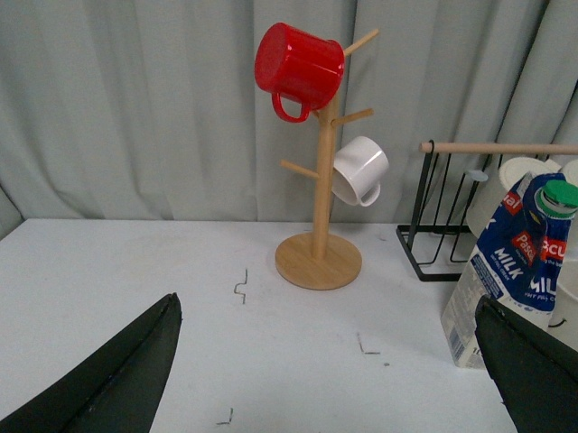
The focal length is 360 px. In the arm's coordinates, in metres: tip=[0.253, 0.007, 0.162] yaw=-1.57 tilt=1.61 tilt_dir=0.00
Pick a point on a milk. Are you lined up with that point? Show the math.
Milk: at (506, 271)
Spot straight below the gripper: below the picture
Gap right in the picture ≈ 0.199 m
Gap up in the picture ≈ 0.194 m
Picture right, in the arm's axes = (cos(yaw), sin(yaw)) = (cos(-1.57), sin(-1.57)) = (0.001, -1.000)
Picture up, in the arm's axes = (-sin(yaw), cos(yaw)) = (1.000, 0.001)
Move = gap right × picture right + gap up × picture up = 0.199 × (0.001, -1.000) + 0.194 × (1.000, 0.001) = (0.194, -0.199) m
New position = tip + move = (0.253, 0.007) + (0.194, -0.199) = (0.447, -0.192) m
Length of the move = √(0.194² + (-0.199)²) = 0.278 m
Lined up (within 0.02 m)? 0.278 ≥ 0.02, so no
